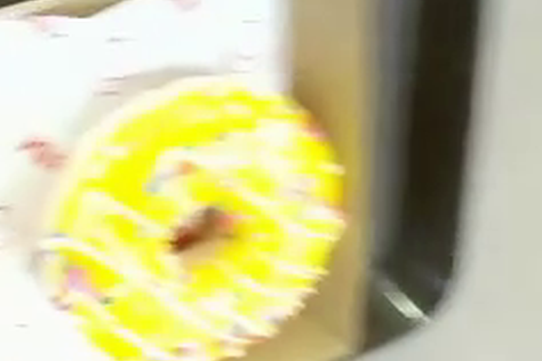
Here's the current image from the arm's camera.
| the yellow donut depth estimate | 10 inches. |
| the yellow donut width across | 4 inches. |
